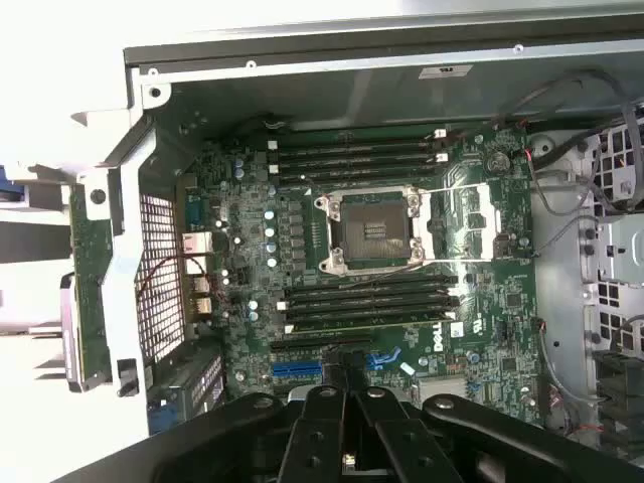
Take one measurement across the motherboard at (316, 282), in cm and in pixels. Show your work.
Physical size ≈ 30.4 cm
Opposite edges: (189, 290), (533, 270)
Size in pixels = √((533 - 189)² + (290 - 270)²) = 345 px
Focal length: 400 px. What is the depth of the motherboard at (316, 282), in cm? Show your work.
Distance from the camera = focal length × physical size / size in pixels = 400 × 30.4 / 345 = 35.2 cm
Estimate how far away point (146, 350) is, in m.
0.247
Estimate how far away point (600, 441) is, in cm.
32.8
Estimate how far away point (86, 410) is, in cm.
37.0
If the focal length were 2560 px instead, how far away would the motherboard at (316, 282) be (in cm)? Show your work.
Distance from the camera = focal length × physical size / size in pixels = 2560 × 30.4 / 345 = 225.6 cm
